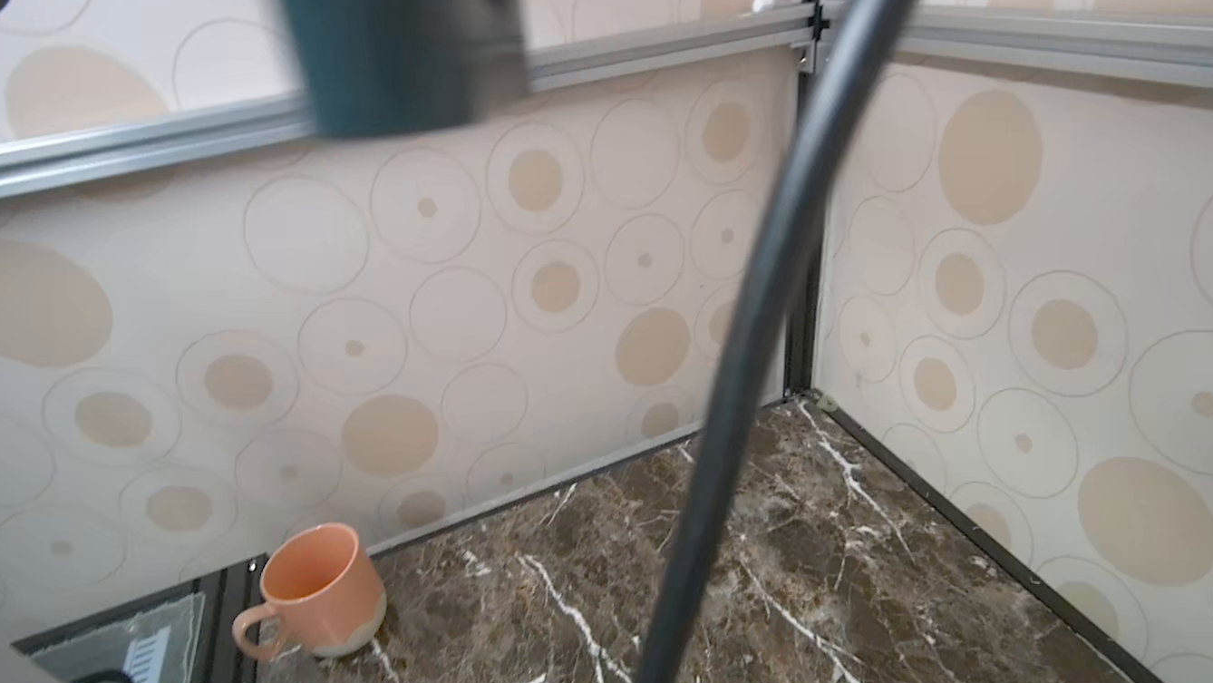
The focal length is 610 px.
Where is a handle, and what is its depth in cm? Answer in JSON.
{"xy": [257, 613], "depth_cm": 54.5}
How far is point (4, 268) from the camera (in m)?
0.50
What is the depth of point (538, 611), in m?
0.62
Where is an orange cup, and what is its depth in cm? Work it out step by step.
Location: (335, 606)
Opposite edges: (277, 550), (331, 657)
Apparent span = sqrt((331 - 277)^2 + (657 - 550)^2) = 120 px
Real span ≈ 10.9 cm
Distance = focal length * real span / apparent span = 610 * 10.9 / 120 = 55.4 cm
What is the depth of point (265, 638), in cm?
57.3
